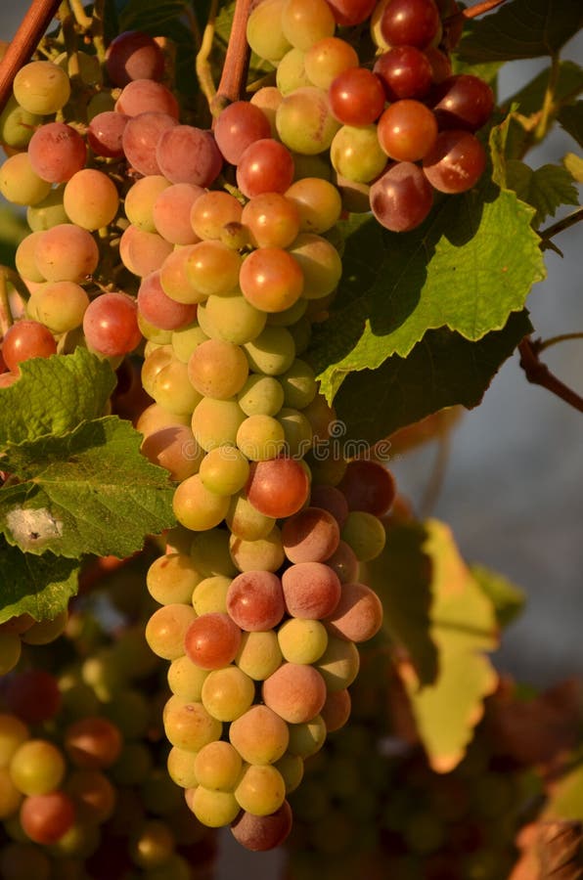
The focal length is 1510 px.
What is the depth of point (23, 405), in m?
0.293
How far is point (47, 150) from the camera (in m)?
0.300
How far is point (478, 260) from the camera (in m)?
0.292
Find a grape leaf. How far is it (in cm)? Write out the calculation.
Location: (455, 655)
Edge pixels: (447, 526), (447, 770)
Size in pixels = 770 - 526 = 244 px
True size ~ 7.5 cm
Distance = focal length * true size / size in pixels = 1510 * 7.5 / 244 = 46.4 cm
